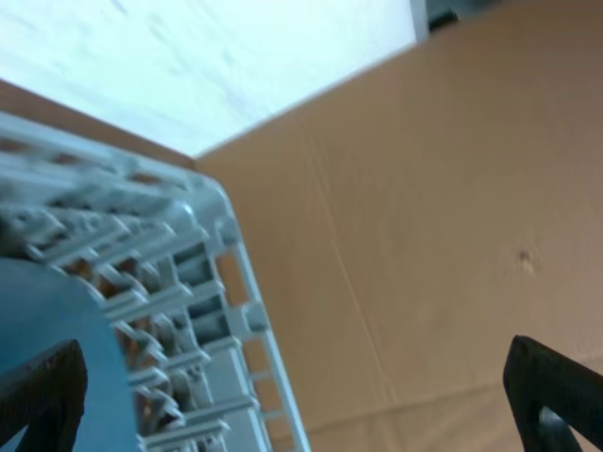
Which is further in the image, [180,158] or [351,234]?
[180,158]

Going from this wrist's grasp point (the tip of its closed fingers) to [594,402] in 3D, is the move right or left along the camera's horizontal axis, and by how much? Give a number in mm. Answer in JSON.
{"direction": "right", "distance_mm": 50}

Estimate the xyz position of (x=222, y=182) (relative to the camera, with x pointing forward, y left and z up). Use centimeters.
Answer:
(61.8, 11.9, 6.6)

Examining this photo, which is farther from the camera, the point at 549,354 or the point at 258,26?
the point at 258,26

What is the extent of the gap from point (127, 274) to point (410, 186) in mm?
335

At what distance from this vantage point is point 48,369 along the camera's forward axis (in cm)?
7.9

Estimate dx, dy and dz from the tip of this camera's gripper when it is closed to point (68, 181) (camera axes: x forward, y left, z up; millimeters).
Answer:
(202, 171, 67)

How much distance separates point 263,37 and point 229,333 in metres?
0.313

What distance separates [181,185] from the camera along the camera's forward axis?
0.408 metres

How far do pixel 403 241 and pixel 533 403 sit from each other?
42.8 cm

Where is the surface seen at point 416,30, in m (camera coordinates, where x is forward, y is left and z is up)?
(0.504, -0.143, 0.243)

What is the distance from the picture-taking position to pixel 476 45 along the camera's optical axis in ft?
1.593

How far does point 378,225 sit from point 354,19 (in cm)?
24.1

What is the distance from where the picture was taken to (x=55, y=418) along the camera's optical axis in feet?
0.264

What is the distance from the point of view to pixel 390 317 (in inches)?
19.59

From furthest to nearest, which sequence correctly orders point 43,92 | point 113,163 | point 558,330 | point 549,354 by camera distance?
1. point 558,330
2. point 43,92
3. point 113,163
4. point 549,354

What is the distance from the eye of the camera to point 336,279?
0.530 m

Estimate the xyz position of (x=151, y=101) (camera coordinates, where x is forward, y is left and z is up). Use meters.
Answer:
(0.464, 0.172, 0.143)

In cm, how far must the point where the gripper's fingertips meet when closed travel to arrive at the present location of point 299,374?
46.4

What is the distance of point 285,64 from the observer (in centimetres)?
48.7

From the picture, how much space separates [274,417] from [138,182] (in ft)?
0.895

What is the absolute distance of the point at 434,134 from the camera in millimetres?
499

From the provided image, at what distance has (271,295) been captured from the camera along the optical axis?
1.845 ft

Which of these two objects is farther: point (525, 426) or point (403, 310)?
point (403, 310)

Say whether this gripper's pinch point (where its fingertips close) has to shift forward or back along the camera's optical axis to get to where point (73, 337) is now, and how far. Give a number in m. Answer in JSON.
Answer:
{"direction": "forward", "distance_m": 0.074}

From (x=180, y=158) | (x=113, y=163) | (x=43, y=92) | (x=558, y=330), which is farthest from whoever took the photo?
(x=180, y=158)
